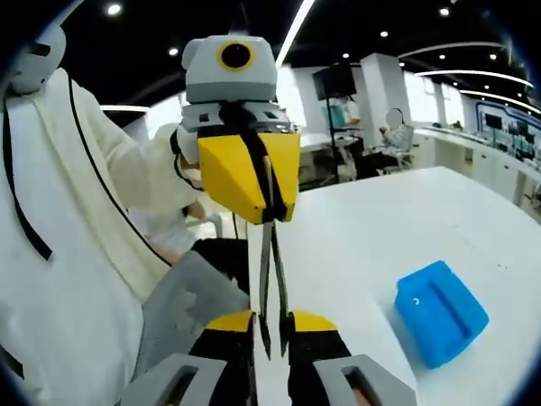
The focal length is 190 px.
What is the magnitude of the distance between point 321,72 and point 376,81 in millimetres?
2571

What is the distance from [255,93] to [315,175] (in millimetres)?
2838

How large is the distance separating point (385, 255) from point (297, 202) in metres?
0.402

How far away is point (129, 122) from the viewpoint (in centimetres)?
380.5

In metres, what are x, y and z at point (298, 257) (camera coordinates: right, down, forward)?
(0.067, 0.127, 0.431)

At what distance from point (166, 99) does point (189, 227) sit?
442.1cm

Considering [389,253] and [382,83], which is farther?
[382,83]

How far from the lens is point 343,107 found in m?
1.593

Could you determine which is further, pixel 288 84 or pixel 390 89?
pixel 288 84

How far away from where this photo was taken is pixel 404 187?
640 millimetres

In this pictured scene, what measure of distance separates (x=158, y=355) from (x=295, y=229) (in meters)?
0.461

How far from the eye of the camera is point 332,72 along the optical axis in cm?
147.8

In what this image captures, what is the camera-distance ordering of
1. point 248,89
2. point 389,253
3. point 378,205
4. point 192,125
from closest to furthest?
point 192,125 < point 248,89 < point 389,253 < point 378,205

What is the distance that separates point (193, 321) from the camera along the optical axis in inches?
9.36

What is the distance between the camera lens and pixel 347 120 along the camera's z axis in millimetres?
1617

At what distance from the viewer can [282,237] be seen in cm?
51.9

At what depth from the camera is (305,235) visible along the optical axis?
1.653 ft

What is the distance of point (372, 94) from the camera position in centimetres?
328.3

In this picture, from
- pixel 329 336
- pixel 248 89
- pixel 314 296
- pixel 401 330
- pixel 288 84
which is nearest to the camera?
pixel 329 336

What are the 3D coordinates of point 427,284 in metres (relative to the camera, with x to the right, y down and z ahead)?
(0.302, 0.146, 0.246)

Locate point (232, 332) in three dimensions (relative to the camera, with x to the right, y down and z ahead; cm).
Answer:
(-1.7, 5.7, 7.0)

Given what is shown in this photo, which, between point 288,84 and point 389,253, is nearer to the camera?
point 389,253

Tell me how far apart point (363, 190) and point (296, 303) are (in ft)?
1.786
